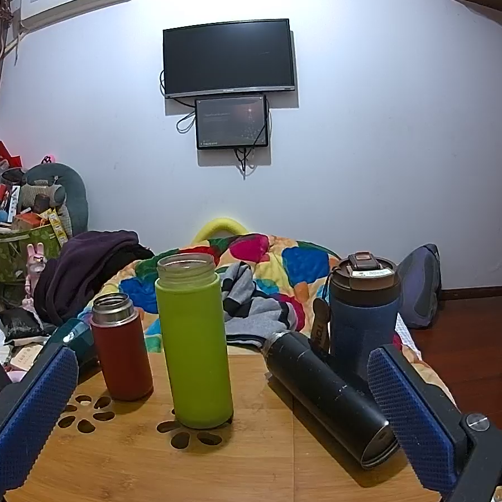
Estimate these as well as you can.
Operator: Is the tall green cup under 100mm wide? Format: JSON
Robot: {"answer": true}
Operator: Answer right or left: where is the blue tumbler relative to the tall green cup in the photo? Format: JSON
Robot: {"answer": "right"}
